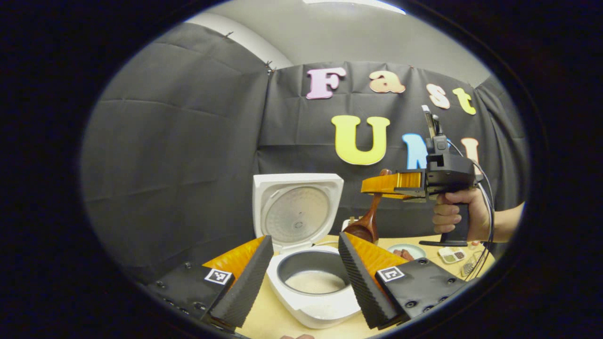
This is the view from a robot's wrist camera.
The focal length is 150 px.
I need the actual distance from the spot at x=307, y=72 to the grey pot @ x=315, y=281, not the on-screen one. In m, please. 1.422 metres
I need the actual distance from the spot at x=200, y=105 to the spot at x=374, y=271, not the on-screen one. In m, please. 0.892 metres
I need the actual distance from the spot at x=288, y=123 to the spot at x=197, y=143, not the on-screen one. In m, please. 0.598 metres
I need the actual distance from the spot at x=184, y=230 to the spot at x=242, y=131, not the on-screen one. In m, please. 0.725 metres
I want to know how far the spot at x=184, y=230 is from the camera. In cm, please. 49.8 centimetres
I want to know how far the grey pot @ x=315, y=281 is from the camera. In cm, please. 35.4 centimetres
